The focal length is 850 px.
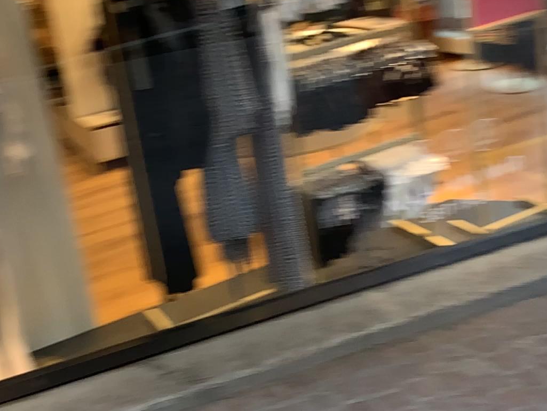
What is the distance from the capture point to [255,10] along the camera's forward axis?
2.94 metres

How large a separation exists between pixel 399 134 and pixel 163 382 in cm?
138

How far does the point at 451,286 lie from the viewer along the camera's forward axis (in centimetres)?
309

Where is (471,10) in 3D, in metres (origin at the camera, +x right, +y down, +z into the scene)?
(0.80, -0.78, 3.42)

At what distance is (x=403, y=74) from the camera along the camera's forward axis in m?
3.29

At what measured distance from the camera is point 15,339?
10.9ft

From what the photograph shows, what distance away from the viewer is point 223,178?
309 cm

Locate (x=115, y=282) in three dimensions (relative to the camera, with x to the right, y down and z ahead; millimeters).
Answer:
(-845, 412, 4529)

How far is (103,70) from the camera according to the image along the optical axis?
108 inches

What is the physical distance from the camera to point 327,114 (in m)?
3.19

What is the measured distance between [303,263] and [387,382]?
2.52 ft

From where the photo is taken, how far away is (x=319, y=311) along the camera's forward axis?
9.56ft

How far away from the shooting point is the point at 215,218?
10.3 feet

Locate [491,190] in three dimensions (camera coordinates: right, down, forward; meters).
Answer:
(1.18, -0.08, 4.67)
